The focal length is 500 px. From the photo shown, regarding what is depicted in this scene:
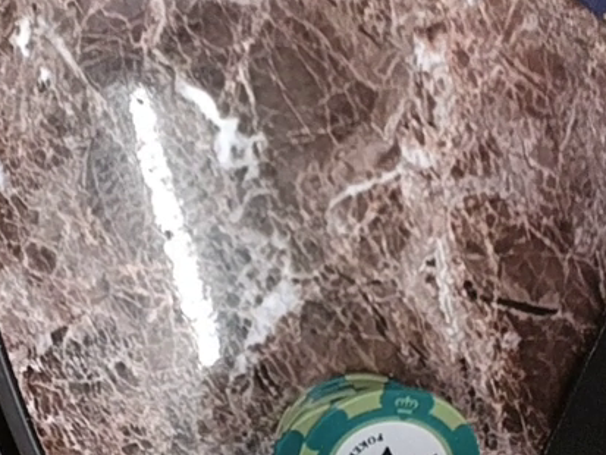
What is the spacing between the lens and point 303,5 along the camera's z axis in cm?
12.0

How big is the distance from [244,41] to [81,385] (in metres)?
0.102

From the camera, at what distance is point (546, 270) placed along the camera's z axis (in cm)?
11.6

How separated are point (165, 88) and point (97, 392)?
0.276 feet

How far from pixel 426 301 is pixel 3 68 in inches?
5.37

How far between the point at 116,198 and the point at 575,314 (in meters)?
0.123

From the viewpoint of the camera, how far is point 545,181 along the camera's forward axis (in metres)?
0.115

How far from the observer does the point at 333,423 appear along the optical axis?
96mm

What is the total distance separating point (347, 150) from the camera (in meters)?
0.119

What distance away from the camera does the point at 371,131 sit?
0.390 feet

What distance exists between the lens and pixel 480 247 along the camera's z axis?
117 millimetres

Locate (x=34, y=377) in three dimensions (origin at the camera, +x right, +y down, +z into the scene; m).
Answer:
(-0.079, 0.043, 0.128)

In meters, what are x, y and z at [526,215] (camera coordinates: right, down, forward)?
(0.055, -0.003, 0.116)

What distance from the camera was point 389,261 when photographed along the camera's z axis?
11.9cm

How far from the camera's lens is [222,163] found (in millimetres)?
122

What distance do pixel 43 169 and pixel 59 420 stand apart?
0.072 metres

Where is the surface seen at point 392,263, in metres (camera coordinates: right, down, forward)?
(0.021, 0.009, 0.119)

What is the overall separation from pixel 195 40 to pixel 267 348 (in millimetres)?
81
